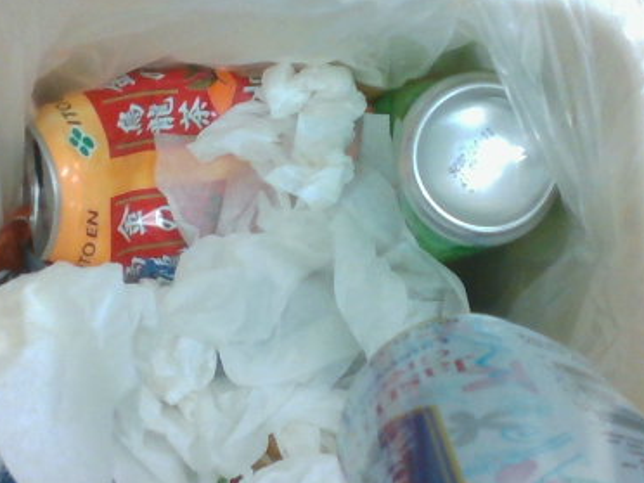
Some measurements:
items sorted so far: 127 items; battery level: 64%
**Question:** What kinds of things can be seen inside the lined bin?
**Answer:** Drink cans, crumpled white tissues and a plastic liner

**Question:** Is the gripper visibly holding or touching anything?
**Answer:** No gripper can be made out in view, so nothing can be seen clearly held or touched by one.

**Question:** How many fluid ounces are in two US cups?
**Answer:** There are 16 US fluid ounces in two US cups.

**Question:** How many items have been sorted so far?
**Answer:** 127 items

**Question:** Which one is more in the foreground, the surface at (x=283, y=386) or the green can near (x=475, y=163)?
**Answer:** The green can near (x=475, y=163)

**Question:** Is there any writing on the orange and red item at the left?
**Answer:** Yes, it has writing on it.

